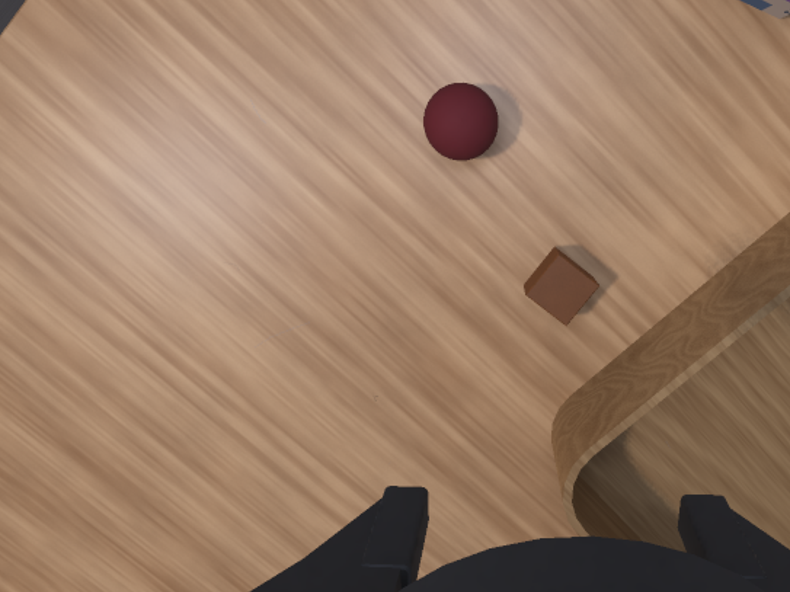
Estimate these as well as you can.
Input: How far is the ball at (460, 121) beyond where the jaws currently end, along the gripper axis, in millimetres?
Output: Estimated 233 millimetres.
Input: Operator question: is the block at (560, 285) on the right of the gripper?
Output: Yes.
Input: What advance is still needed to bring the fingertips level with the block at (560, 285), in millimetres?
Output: Around 240 millimetres to go.
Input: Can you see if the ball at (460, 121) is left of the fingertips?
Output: Yes.
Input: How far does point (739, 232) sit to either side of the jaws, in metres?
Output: Estimate: 0.122 metres to the right.
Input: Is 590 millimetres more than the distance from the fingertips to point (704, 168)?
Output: Yes.
